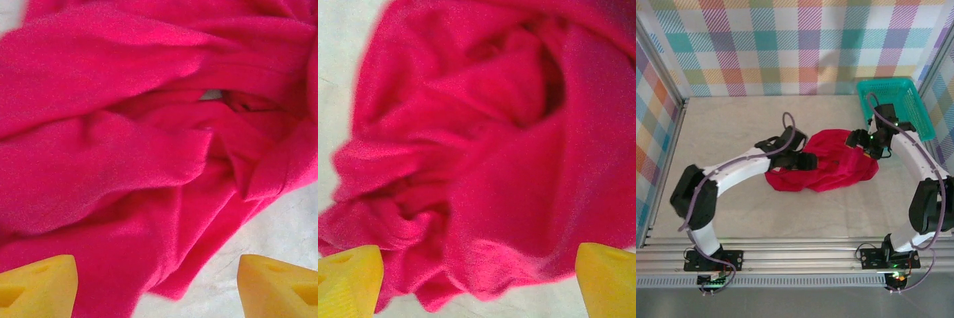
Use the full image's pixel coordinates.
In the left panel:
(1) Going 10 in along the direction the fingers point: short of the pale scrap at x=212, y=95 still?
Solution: no
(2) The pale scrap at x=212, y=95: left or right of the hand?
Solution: I'd say right.
